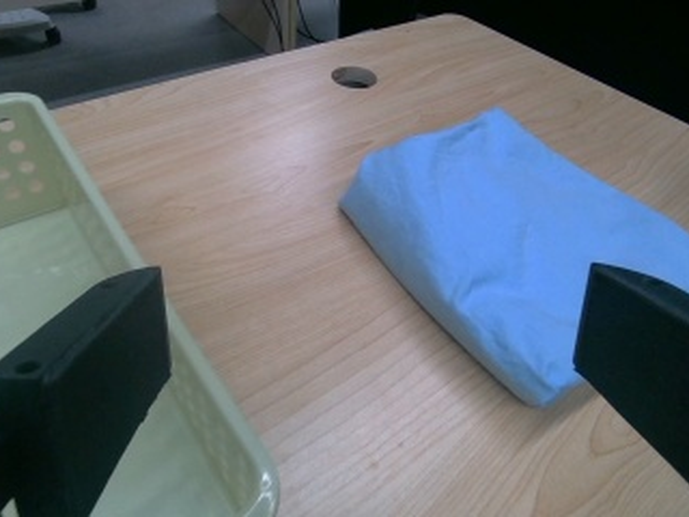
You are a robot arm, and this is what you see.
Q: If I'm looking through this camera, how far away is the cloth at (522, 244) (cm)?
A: 29.9 centimetres
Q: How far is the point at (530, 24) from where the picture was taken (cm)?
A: 121.4 centimetres
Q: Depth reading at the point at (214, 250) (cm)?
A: 31.6 centimetres
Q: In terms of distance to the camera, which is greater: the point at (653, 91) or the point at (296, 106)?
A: the point at (653, 91)
